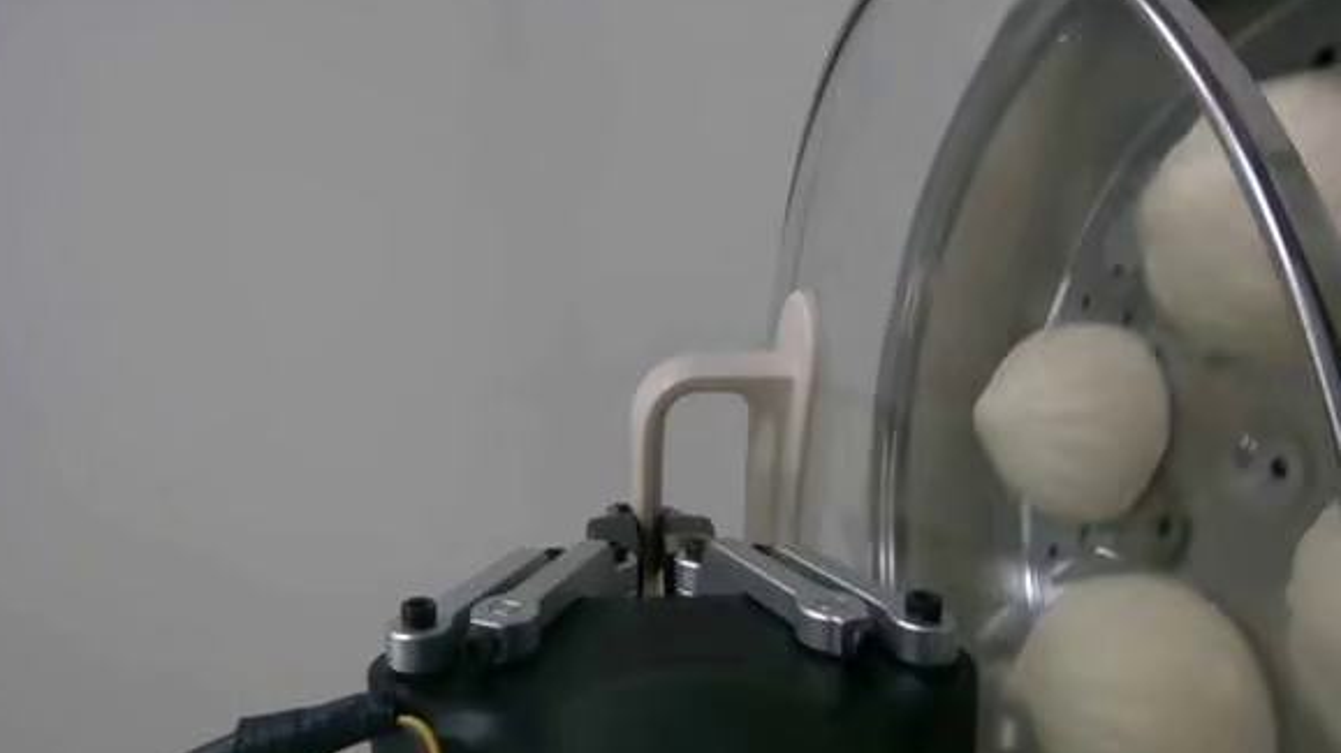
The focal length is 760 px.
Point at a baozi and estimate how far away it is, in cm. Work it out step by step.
Pixel: (1075, 418)
Edge pixels: (1020, 497), (1138, 340)
Apparent span = sqrt((1138 - 1020)**2 + (497 - 340)**2) = 196 px
Actual span ~ 7.2 cm
Depth = focal length * actual span / apparent span = 760 * 7.2 / 196 = 27.9 cm
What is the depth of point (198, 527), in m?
0.626
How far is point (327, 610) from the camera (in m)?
0.633
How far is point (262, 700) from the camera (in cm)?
64.3
